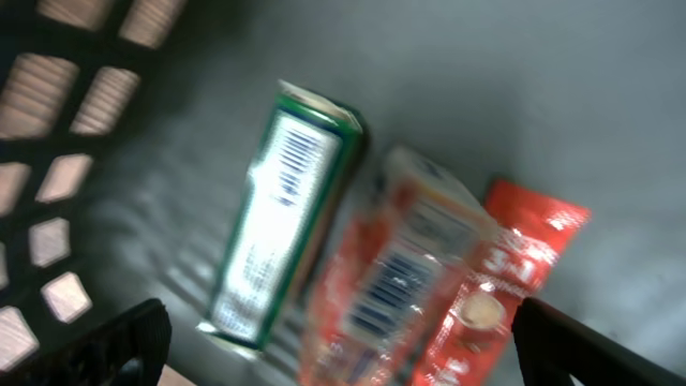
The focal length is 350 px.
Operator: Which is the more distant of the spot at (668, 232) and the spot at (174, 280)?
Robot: The spot at (174, 280), it's more distant.
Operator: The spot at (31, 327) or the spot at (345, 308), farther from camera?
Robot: The spot at (31, 327) sits farther back.
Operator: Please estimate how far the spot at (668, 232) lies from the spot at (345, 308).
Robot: 13.0 centimetres
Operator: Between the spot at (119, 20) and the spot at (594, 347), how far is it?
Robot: Straight line: 14.8 centimetres.
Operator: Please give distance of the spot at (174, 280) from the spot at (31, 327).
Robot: Just about 5.1 centimetres.
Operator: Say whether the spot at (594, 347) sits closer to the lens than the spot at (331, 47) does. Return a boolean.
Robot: true
